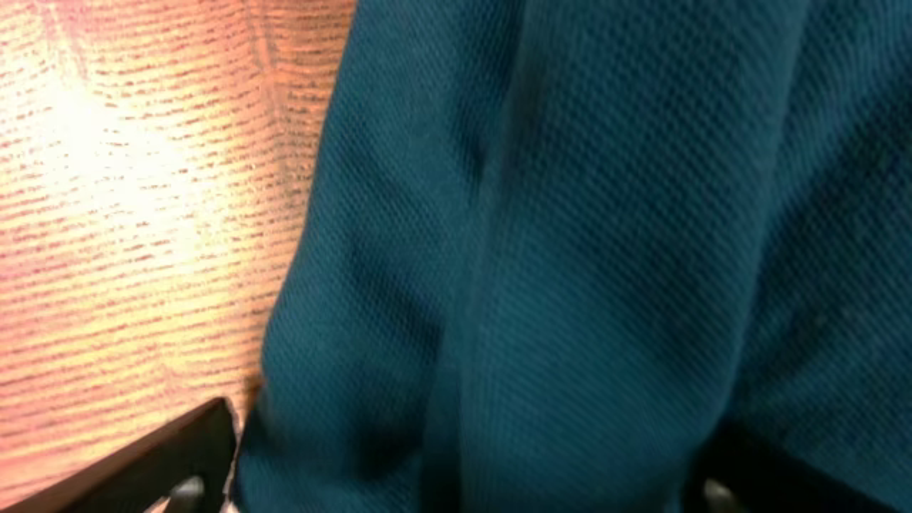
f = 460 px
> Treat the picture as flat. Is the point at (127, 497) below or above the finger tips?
In the picture, the point at (127, 497) is below the finger tips.
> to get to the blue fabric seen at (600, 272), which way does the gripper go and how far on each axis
The move is 2.3 cm right, 3.9 cm up and 0.7 cm back.
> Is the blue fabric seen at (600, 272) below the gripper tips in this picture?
No.
